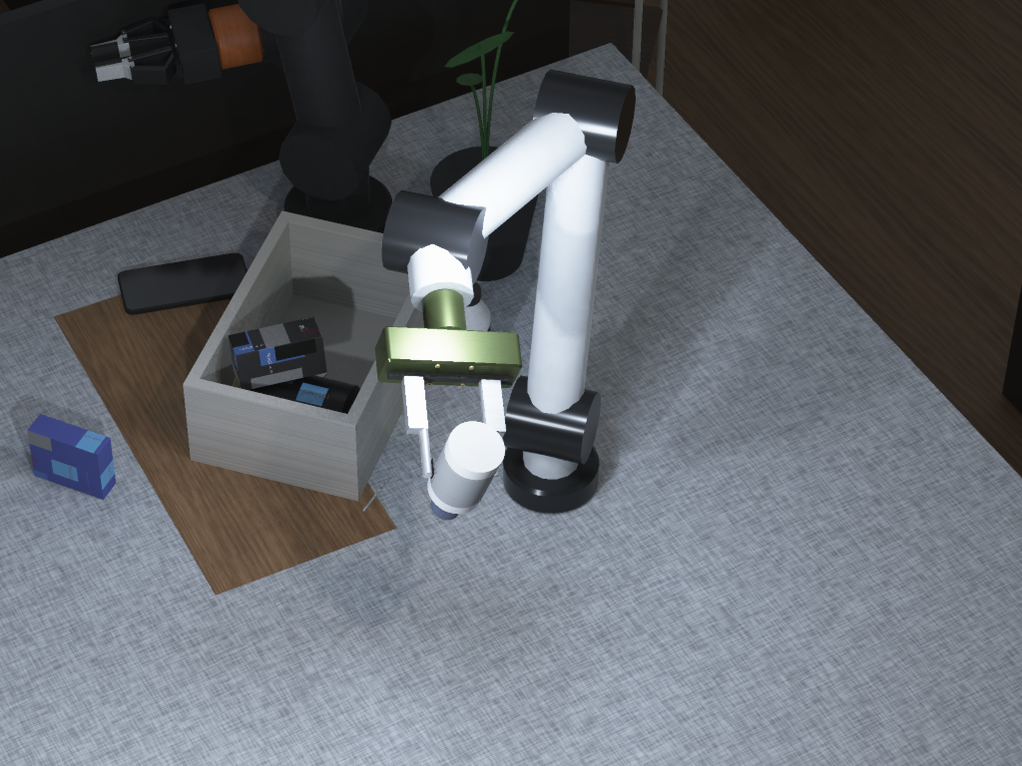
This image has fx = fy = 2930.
[INFO] point 1004,9 distance from lens: 5.2 meters
[INFO] farther object (the bottle near 465,469 | the phone near 181,283): the phone
[INFO] 3D dist the box near 72,456 to the bottle near 465,469: 0.6 meters
[INFO] distance from camera to point 239,279: 3.5 meters
